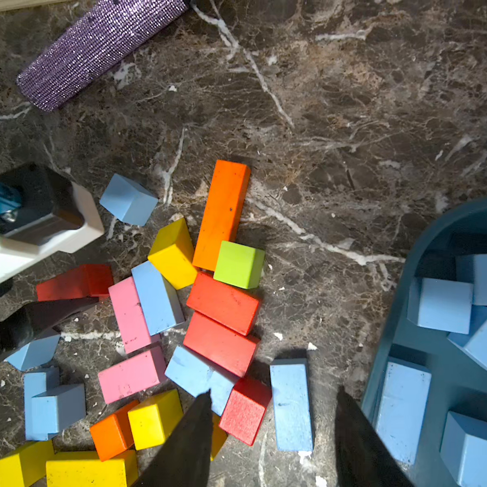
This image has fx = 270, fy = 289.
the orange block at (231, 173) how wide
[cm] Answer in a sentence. The estimated width of the orange block at (231, 173) is 3.1 centimetres.
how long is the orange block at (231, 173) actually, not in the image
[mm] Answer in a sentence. The longest visible dimension of the orange block at (231, 173) is 88 millimetres.
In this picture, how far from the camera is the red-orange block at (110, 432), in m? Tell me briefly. The depth of the red-orange block at (110, 432) is 0.230 metres.
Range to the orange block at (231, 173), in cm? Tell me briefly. The orange block at (231, 173) sits 23.4 centimetres from the camera.
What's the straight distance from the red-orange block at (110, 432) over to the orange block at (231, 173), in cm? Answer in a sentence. The 3D distance between the red-orange block at (110, 432) and the orange block at (231, 173) comes to 22.9 centimetres.
